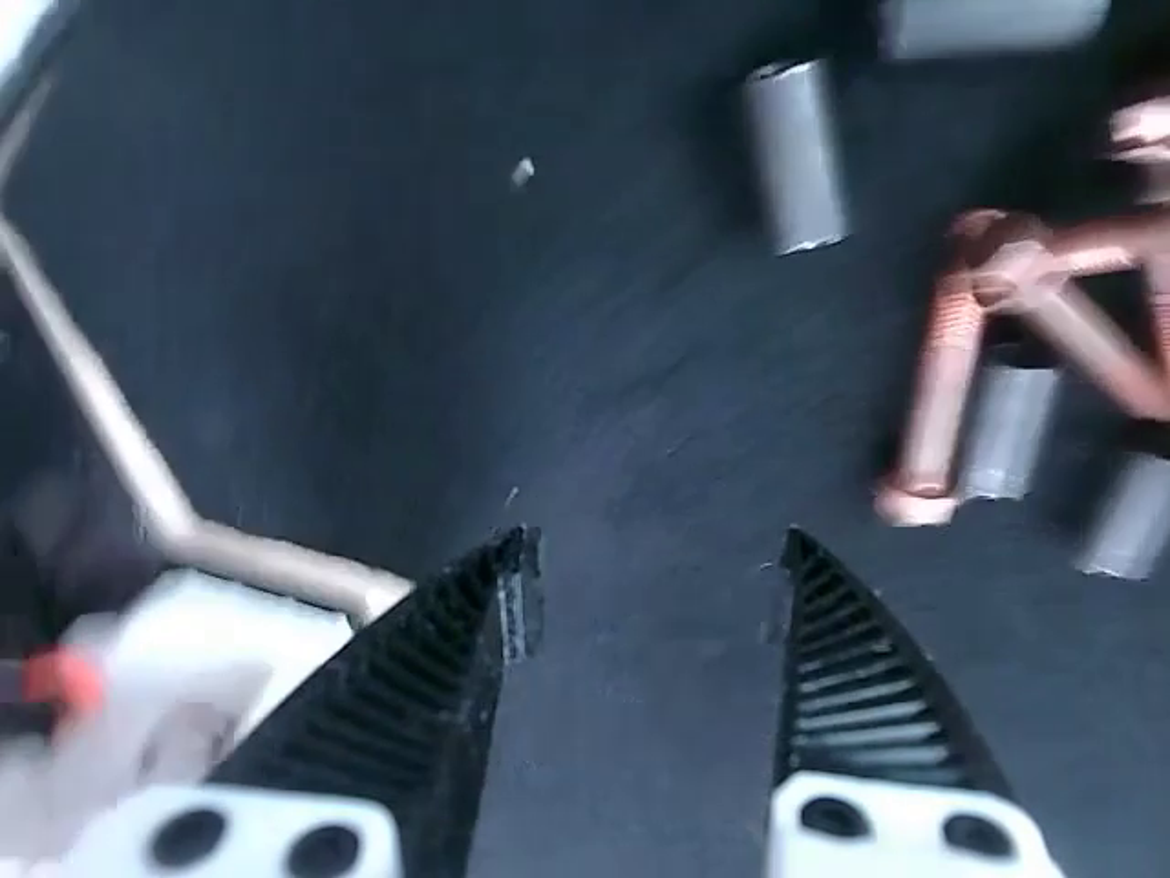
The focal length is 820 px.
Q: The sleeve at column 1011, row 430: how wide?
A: 1.9cm
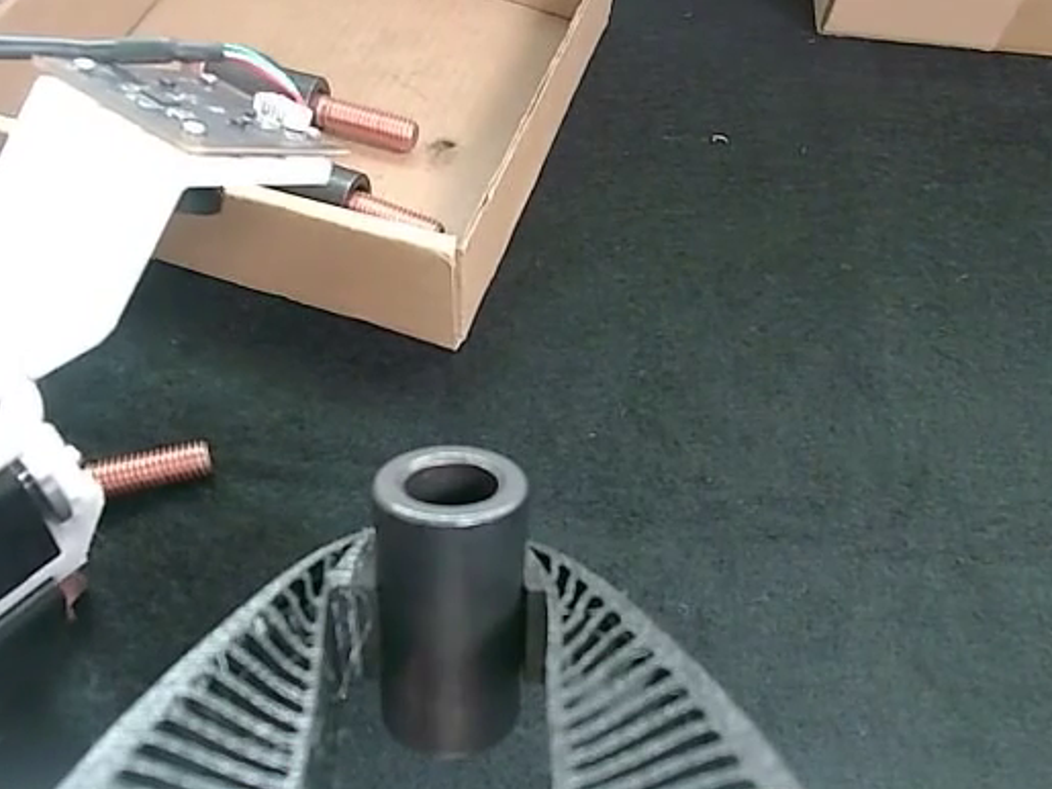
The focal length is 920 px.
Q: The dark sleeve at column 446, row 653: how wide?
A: 1.9cm
